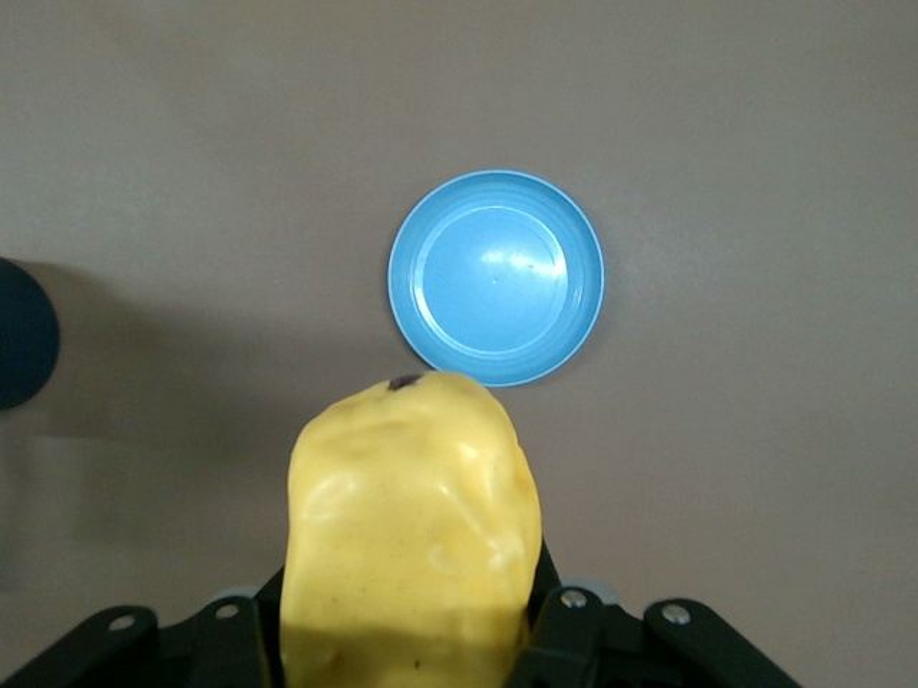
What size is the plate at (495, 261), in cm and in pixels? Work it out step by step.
Actual span ≈ 19.8 cm
Edges: (496, 171), (496, 386)
Span in pixels = 386 − 171 = 215 px
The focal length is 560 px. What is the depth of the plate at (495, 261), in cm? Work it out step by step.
Depth = focal length × actual span / span in pixels = 560 × 19.8 / 215 = 51.6 cm
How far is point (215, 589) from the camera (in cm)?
56.6
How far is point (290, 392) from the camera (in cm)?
54.8
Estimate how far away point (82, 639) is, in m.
0.102
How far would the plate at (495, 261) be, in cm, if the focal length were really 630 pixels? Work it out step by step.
Depth = focal length × actual span / span in pixels = 630 × 19.8 / 215 = 58.0 cm
